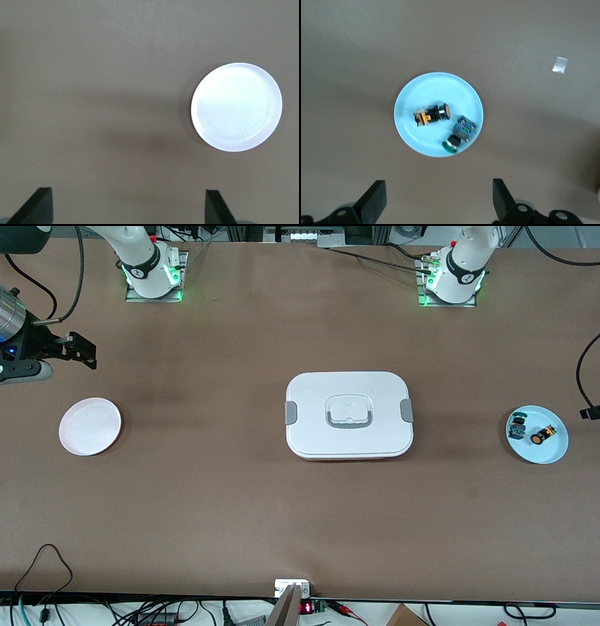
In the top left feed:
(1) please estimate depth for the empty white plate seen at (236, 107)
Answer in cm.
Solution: 54.3 cm
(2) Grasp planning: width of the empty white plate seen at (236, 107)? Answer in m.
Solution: 0.189 m
